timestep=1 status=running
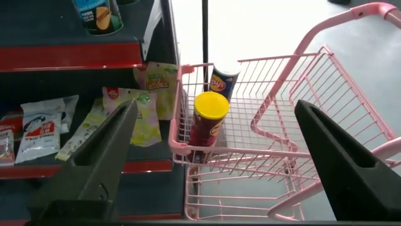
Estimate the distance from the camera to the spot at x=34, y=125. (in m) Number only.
0.707
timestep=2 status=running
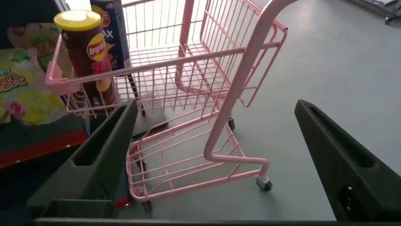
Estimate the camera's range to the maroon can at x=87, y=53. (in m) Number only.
0.362
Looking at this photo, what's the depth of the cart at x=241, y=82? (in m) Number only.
0.434
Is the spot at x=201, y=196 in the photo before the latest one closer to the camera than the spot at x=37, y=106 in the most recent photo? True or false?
False
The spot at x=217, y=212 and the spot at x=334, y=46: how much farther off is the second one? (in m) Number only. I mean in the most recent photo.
0.861
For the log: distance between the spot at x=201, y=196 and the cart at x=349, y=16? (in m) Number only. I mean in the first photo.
0.901
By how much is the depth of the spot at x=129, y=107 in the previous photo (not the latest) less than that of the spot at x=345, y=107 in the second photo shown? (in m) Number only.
1.210
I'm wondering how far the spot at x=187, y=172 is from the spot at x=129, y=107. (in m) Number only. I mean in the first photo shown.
0.966
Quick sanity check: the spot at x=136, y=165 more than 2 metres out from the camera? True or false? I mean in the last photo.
False
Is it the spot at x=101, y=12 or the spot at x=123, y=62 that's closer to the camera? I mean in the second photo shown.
spot at x=101, y=12
